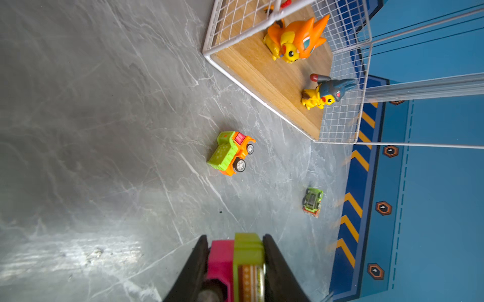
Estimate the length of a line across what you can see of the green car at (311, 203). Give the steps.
Actual size ≈ 5.4 cm
Opposite edges: (308, 213), (316, 188)
Size in the image = √((316 − 308)² + (213 − 188)²) = 26 px
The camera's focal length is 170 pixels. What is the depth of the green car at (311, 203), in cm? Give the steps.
Depth = focal length × actual size / size in the image = 170 × 5.4 / 26 = 35.3 cm
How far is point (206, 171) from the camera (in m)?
0.18
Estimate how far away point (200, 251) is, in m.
0.08
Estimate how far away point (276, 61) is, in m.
0.23
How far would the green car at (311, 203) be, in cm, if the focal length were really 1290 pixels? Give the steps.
Depth = focal length × actual size / size in the image = 1290 × 5.4 / 26 = 267.9 cm
